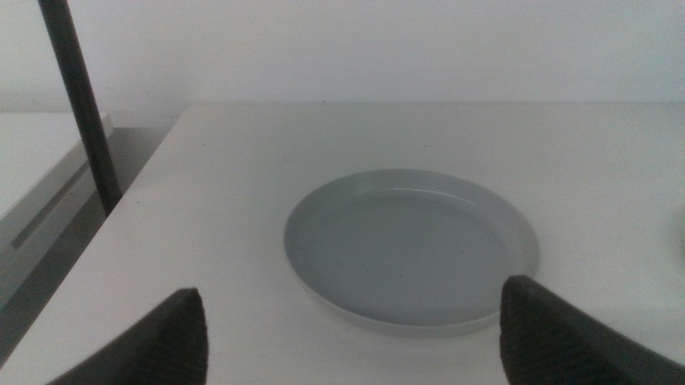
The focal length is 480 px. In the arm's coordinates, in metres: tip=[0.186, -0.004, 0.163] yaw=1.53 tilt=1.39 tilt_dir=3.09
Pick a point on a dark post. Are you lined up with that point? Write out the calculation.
Dark post: at (79, 107)
Going straight down, the gripper lands: below the image
Error right in the image ≈ -0.209 m
Error up in the image ≈ 0.284 m
Image right, in the arm's axes = (cos(yaw), sin(yaw)) = (cos(1.53), sin(1.53)) = (0.041, 0.999)
Image up, in the arm's axes = (-sin(yaw), cos(yaw)) = (-0.999, 0.041)
Move = error right × image right + error up × image up = -0.209 × (0.041, 0.999) + 0.284 × (-0.999, 0.041) = (-0.292, -0.197) m
New position = tip + move = (0.186, -0.004) + (-0.292, -0.197) = (-0.106, -0.201) m
Length of the move = √((-0.292)² + (-0.197)²) = 0.352 m
Lined up (within 0.02 m)? 0.352 ≥ 0.02, so no
